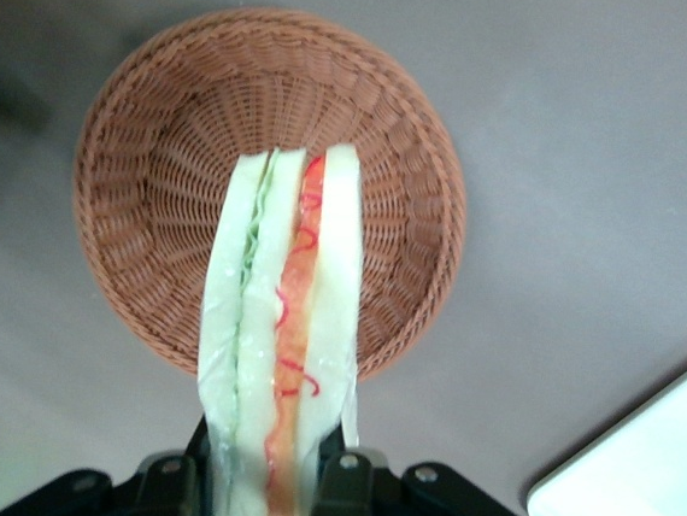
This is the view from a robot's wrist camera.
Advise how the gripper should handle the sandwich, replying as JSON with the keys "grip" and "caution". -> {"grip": "gentle, even pressure on both sides", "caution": "avoid squeezing hard, as it may be soft and could be crushed"}
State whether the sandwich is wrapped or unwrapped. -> The sandwich appears to be wrapped in clear plastic.
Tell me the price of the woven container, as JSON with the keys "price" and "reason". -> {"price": null, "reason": "The price can't be told from the photo, as no price tag is visible."}
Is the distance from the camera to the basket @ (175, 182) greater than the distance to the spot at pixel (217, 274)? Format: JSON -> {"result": true}
